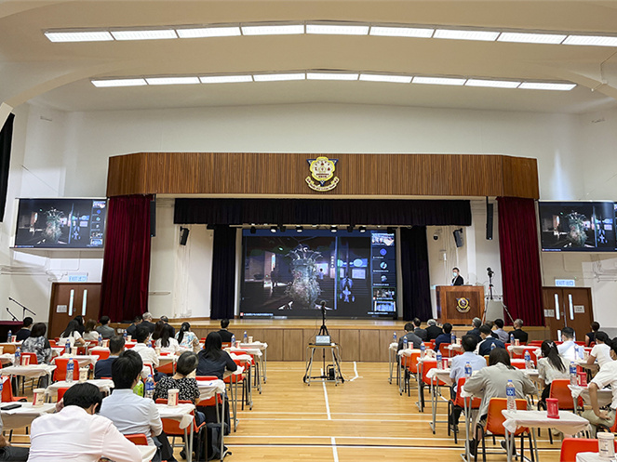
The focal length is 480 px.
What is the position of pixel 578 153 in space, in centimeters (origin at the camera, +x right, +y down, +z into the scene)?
(773, -221, 1383)

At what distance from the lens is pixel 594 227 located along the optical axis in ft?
40.2

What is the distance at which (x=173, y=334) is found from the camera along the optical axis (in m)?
8.75

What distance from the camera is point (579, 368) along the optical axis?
20.4ft

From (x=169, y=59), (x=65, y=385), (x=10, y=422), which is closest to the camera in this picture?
(x=10, y=422)

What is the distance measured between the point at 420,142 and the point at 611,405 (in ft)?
32.9

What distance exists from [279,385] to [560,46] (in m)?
8.84

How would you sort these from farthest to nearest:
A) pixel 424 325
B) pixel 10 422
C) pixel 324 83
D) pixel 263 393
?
pixel 424 325 > pixel 324 83 > pixel 263 393 > pixel 10 422

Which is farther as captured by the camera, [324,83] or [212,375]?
[324,83]

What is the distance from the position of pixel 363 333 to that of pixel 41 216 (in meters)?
8.79

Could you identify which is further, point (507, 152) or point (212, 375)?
point (507, 152)

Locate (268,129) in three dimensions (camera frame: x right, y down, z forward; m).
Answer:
(-1.14, -2.89, 13.73)

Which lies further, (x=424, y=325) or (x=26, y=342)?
(x=424, y=325)

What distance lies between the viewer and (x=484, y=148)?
13.6 meters

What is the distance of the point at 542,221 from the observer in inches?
486

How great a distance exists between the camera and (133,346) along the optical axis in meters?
6.85

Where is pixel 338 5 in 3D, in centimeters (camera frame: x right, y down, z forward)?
(53, -403, 857)

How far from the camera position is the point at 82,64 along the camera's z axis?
10420mm

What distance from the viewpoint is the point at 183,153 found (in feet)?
41.1

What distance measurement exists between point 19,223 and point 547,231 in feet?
44.3

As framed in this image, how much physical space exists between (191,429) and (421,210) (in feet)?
32.9

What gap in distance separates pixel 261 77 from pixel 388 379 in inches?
306

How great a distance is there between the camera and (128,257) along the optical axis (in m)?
12.3
